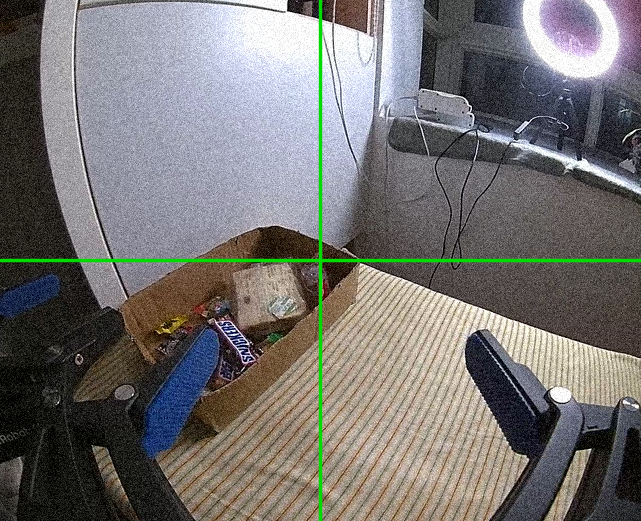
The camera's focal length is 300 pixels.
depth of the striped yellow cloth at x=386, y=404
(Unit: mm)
Around 267 millimeters.
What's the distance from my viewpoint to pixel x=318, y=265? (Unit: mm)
Around 386 millimeters.
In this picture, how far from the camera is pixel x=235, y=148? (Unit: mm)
Around 389 millimeters.
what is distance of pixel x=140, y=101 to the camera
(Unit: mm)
Around 247 millimeters.
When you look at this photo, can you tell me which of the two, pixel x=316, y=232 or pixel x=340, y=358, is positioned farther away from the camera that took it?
Pixel x=316, y=232.
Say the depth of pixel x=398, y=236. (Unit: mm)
Around 769 millimeters.
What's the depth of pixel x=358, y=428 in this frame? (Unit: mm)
Around 245 millimeters.
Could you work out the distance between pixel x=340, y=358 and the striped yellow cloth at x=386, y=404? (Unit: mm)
Around 75 millimeters.
